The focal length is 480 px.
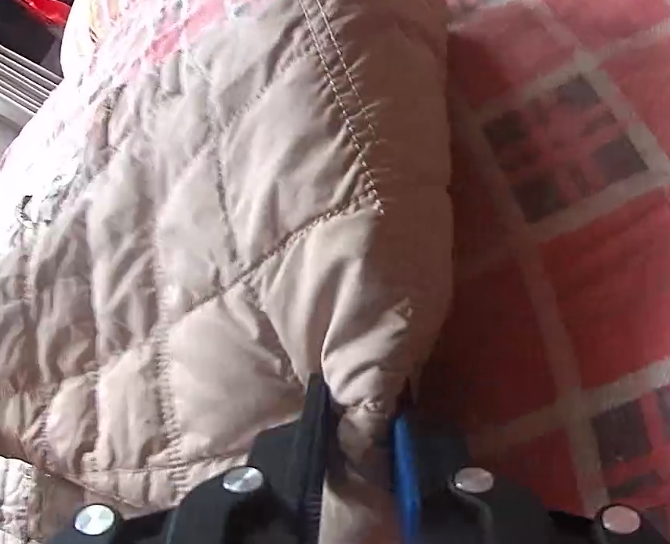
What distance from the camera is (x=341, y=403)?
104 mm

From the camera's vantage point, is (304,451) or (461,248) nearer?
(304,451)

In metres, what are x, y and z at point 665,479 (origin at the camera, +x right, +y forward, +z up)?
(0.079, 0.087, -0.051)

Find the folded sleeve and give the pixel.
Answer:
(238, 190)

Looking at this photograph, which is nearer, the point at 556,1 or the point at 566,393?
the point at 566,393

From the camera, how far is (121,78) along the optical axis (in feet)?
1.249

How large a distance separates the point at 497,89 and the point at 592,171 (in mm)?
48

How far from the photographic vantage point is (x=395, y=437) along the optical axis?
9.5 cm

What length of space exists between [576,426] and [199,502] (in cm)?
9.1

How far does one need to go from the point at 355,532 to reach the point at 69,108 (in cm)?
53.5

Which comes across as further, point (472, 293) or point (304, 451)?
point (472, 293)

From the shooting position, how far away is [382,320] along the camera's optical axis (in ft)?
0.357

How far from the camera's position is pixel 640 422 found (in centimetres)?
9.6

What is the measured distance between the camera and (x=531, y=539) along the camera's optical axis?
0.194 ft

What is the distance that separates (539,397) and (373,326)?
49 millimetres

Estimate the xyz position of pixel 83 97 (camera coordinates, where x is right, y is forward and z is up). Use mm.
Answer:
(-272, 437, 186)

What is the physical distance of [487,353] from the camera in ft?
0.414

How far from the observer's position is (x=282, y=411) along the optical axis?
0.136 m
